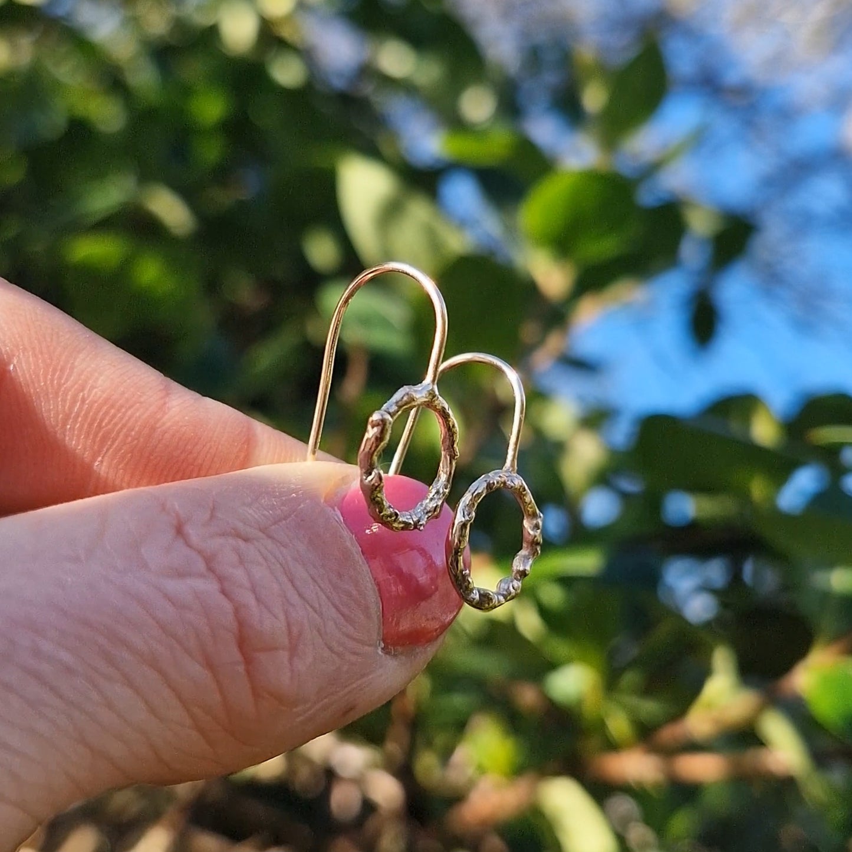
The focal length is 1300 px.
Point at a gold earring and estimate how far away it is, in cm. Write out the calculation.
Position in the image: (392, 411)
Endpoints: (384, 263), (402, 529)
Size in pixels = √((402 - 384)² + (529 - 263)²) = 267 px
Physical size ≈ 2.1 cm
Depth = focal length × physical size / size in pixels = 1300 × 2.1 / 267 = 10.2 cm
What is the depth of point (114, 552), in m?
0.10
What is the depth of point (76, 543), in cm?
10.1
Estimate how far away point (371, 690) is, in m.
0.11
